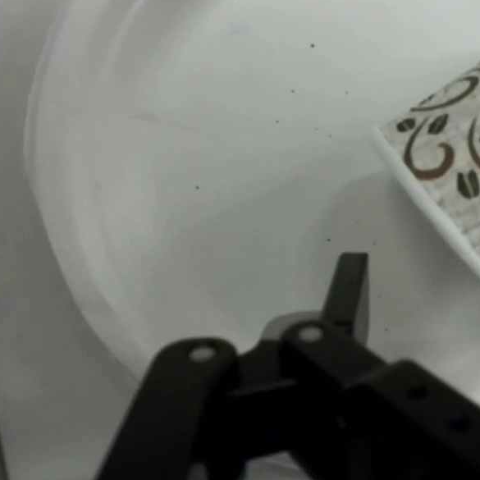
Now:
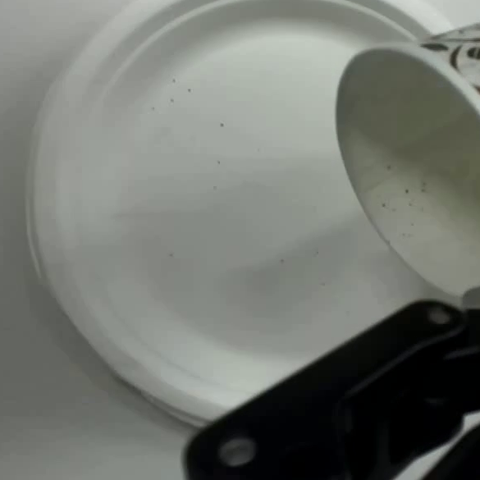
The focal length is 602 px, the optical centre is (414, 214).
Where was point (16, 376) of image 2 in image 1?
[46, 401]
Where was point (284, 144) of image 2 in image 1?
[358, 119]
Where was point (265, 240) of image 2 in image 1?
[334, 242]
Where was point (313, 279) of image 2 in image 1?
[394, 290]
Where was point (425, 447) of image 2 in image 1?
on the gripper
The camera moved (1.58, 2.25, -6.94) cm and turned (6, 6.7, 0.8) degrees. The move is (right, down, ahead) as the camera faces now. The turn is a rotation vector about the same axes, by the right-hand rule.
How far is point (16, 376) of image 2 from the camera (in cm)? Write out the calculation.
Match in image 1: (46, 401)
Lens distortion: small
With the camera's turn undone = (46, 401) rotated by (-6, -6.7, -0.8) degrees = (-74, 499)
Parallax in y = 499 - 376 = 123 px
Pixels from centre = 499 - 214 = 285 px
Depth = (focal length * move down - pixels from centre * move ahead) / parallax = (602 * 2.25 - 285 * (-6.94)) / 123 = (1354.5 - (-1977.9)) / 123 = 3332.4 / 123 = 27.1 cm
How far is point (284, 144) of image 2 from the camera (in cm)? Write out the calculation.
Match in image 1: (358, 119)
Lens distortion: small
With the camera's turn undone = (358, 119) rotated by (-6, -6.7, -0.8) degrees = (286, 183)
Parallax in y = 183 - 144 = 39 px
Pixels from centre = 183 - 214 = -31 px
Depth = (focal length * move down - pixels from centre * move ahead) / parallax = (602 * 2.25 - (-31) * (-6.94)) / 39 = (1354.5 - 215.14) / 39 = 1139.36 / 39 = 29.2 cm
